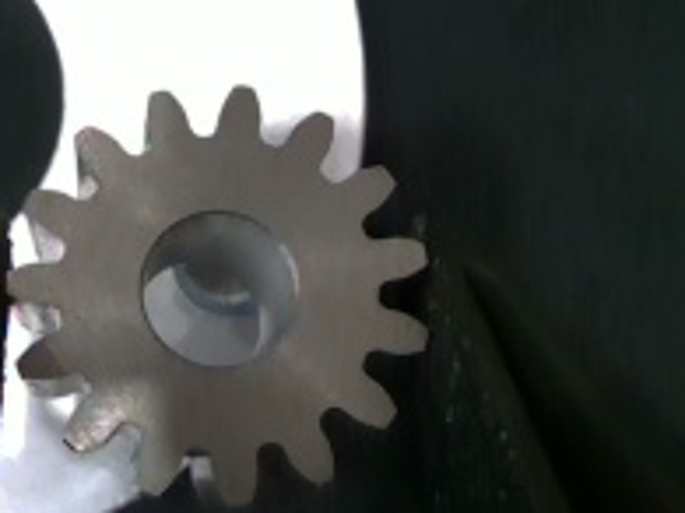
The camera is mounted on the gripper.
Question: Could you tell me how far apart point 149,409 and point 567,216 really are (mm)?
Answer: 90

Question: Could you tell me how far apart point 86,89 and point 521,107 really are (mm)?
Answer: 65

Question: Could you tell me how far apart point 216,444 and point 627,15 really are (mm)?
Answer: 103

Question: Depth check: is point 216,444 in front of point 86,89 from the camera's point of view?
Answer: yes

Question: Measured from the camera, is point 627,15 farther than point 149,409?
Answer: yes

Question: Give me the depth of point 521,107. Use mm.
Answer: 180

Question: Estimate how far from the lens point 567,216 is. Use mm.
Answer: 182

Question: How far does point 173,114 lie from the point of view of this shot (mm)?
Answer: 120

